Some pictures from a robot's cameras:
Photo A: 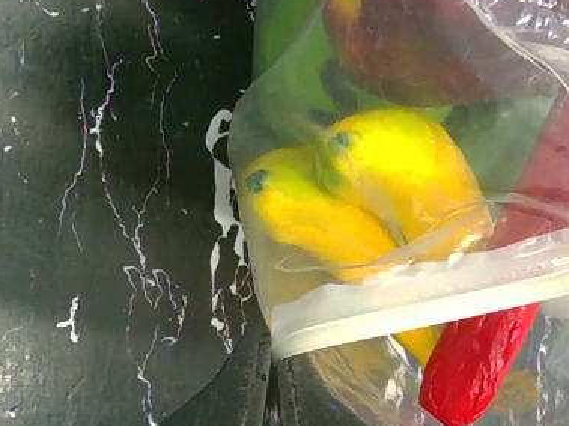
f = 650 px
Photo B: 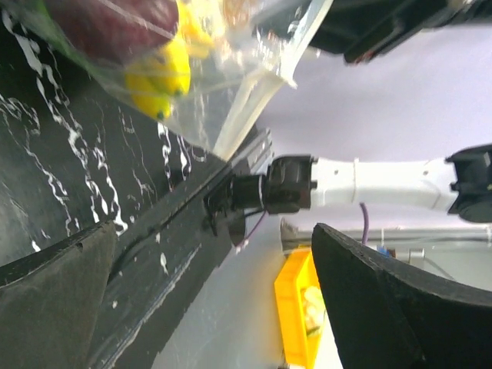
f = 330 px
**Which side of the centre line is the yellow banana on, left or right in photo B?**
left

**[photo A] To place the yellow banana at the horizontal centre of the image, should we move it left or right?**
left

